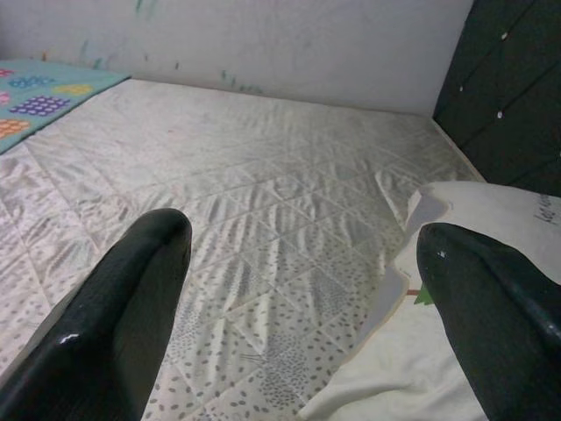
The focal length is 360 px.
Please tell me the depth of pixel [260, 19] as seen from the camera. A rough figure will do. about 126 centimetres
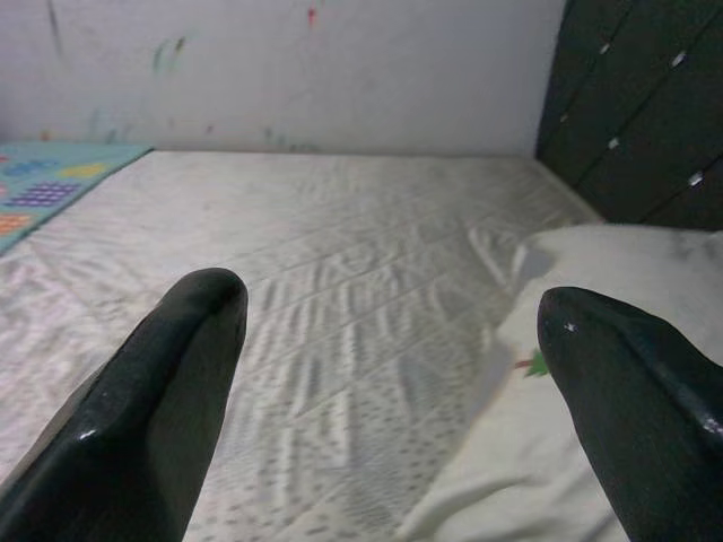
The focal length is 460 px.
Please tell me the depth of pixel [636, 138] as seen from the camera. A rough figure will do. about 93 centimetres
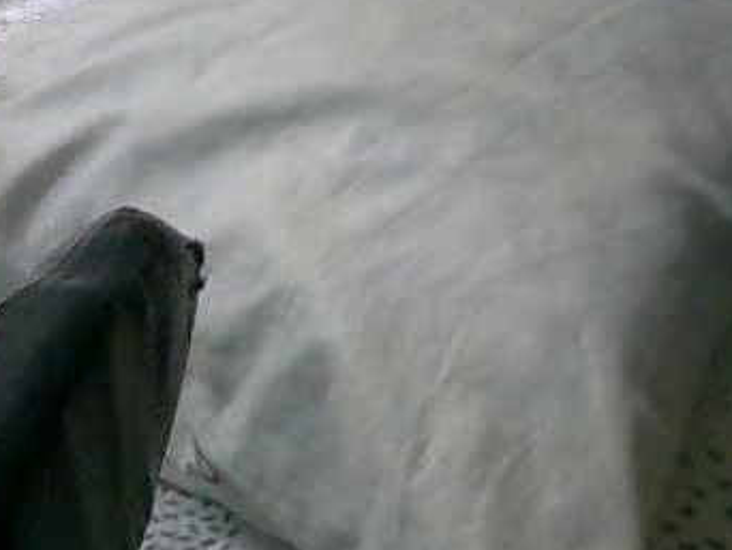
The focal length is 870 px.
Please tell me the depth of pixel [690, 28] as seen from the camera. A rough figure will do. about 38 centimetres
